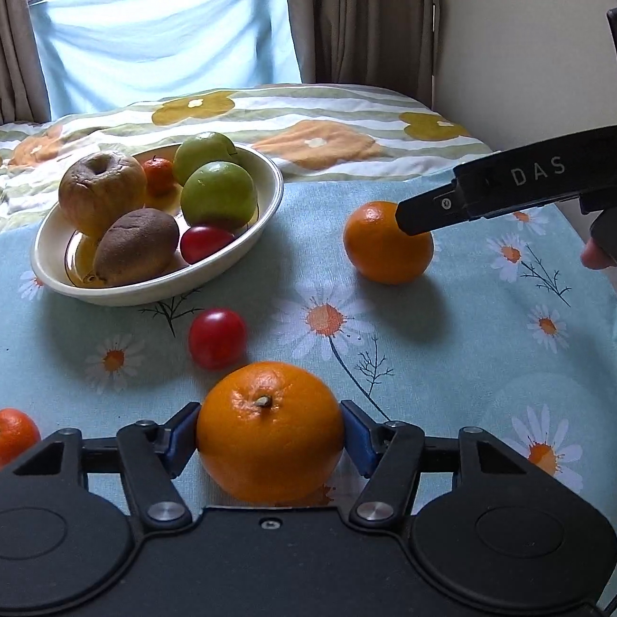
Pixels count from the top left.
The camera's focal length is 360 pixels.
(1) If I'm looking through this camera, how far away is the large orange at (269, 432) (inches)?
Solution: 4.4
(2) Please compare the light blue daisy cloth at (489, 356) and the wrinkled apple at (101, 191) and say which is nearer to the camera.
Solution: light blue daisy cloth
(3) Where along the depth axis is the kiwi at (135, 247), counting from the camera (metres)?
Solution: 0.203
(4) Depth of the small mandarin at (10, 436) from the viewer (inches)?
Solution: 5.6
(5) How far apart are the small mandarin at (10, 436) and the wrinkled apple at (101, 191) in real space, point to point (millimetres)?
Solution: 171
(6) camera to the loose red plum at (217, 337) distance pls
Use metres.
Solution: 0.177
